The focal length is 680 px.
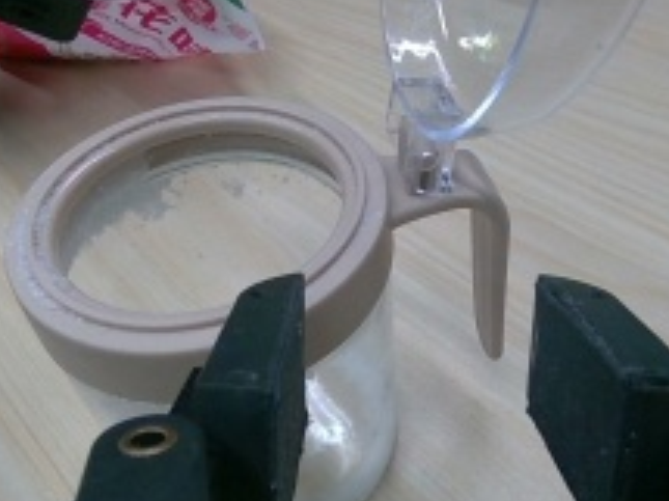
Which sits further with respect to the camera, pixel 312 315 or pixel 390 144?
pixel 390 144

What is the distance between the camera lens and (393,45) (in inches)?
5.69

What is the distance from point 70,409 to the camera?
220mm

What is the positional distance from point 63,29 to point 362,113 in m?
0.139

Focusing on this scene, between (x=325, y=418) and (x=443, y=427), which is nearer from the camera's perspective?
(x=325, y=418)

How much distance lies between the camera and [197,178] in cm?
17.2

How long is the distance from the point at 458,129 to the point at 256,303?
0.045 meters

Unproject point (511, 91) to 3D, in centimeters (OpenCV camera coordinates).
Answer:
(2.7, -2.4, 10.1)

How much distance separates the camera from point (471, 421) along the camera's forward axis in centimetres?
20.4

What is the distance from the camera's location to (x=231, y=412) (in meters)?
0.072

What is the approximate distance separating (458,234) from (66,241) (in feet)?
0.517

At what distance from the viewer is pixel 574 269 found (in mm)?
246

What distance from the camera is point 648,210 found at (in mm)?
266

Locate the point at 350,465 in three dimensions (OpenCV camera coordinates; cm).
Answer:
(0.4, 5.7, 17.5)

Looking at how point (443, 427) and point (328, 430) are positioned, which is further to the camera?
point (443, 427)

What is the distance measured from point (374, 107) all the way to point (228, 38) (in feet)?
0.266

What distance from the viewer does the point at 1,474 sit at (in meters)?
0.205
